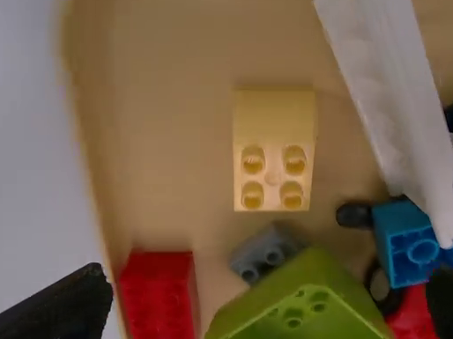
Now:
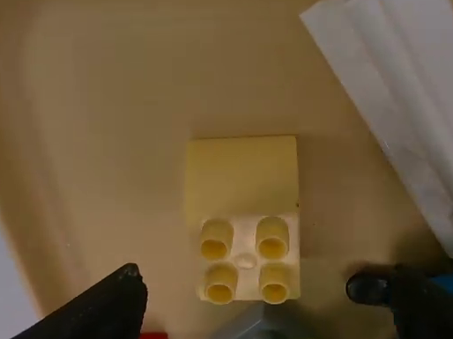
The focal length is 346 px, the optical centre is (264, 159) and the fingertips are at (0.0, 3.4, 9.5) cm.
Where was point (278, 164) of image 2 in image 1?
[302, 109]
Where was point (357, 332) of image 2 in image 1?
[340, 253]
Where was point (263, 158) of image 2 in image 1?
[290, 105]
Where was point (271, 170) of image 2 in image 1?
[296, 113]
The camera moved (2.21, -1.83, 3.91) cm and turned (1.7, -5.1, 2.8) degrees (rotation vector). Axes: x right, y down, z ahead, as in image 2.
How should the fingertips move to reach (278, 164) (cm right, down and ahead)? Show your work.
Same point in image 1: (302, 109)
Lens distortion: small
Without the rotation = (302, 109) rotated by (-1.7, 5.1, -2.8) degrees = (331, 116)
Shift in x = 331 - 278 = 53 px
Pixels from centre = 331 - 264 = 67 px
Depth = (focal length * move right - pixels from centre * move ahead) / shift = (346 * 2.21 - 67 * 3.91) / 53 = (764.66 - 261.97) / 53 = 502.69 / 53 = 9.5 cm
Right of the camera = (x - centre x) * depth / focal length = (278 - 264) * 9.5 / 346 = 0.4 cm
Down from the camera = (y - centre y) * depth / focal length = (164 - 159) * 9.5 / 346 = 0.1 cm
Offset = (right, down, depth) - fingertips = (0.4, 0.1, 9.5) - (0.0, 3.4, 9.5) = (0.4, -3.3, 0.0) cm
Between the fingers? no
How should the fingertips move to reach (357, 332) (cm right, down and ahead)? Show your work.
Same point in image 1: (340, 253)
Lens distortion: small
Without the rotation = (340, 253) rotated by (-1.7, 5.1, -2.8) degrees = (379, 262)
Shift in y = 262 - 332 = -70 px
Pixels from centre = 262 - 159 = 103 px
Depth = (focal length * move down - pixels from centre * move ahead) / shift = (346 * (-1.83) - 103 * 3.91) / (-70) = (-633.18 - 402.73) / (-70) = -1035.91 / (-70) = 14.8 cm
Right of the camera ~ 4.1 cm
Down from the camera ~ 7.5 cm
Offset = (right, down, depth) - fingertips = (4.1, 7.5, 14.8) - (0.0, 3.4, 9.5) = (4.1, 4.1, 5.3) cm
Between the fingers? no
